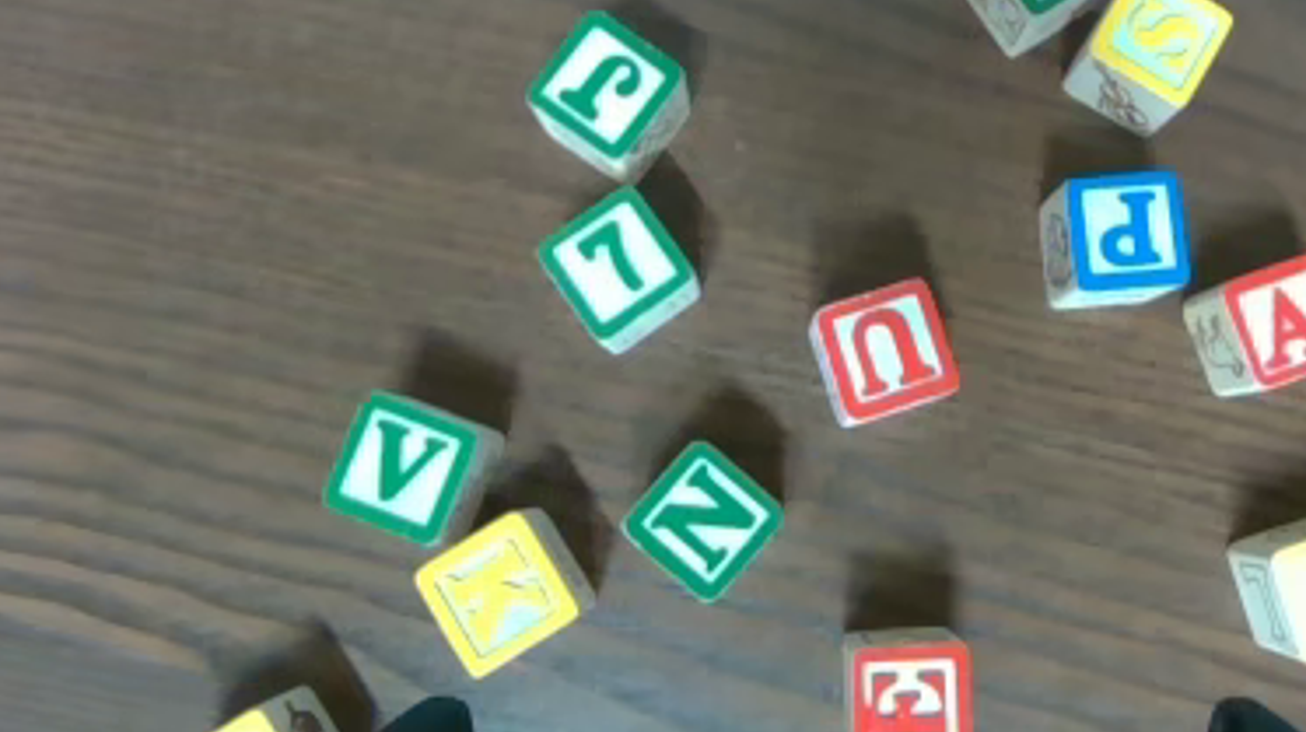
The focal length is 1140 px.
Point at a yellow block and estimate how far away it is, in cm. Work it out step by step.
Location: (505, 590)
Edge pixels: (443, 627), (566, 552)
Size in pixels = √((566 - 443)² + (627 - 552)²) = 144 px
Real size ≈ 3.3 cm
Distance from the camera = focal length · real size / size in pixels = 1140 · 3.3 / 144 = 26.1 cm
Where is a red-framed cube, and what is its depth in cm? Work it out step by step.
Location: (877, 330)
Edge pixels: (824, 371), (944, 333)
Size in pixels = √((944 - 824)² + (371 - 333)²) = 126 px
Real size ≈ 3.2 cm
Distance from the camera = focal length · real size / size in pixels = 1140 · 3.2 / 126 = 29.0 cm
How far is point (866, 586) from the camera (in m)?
0.31
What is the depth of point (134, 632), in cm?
29.7
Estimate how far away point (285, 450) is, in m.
0.30
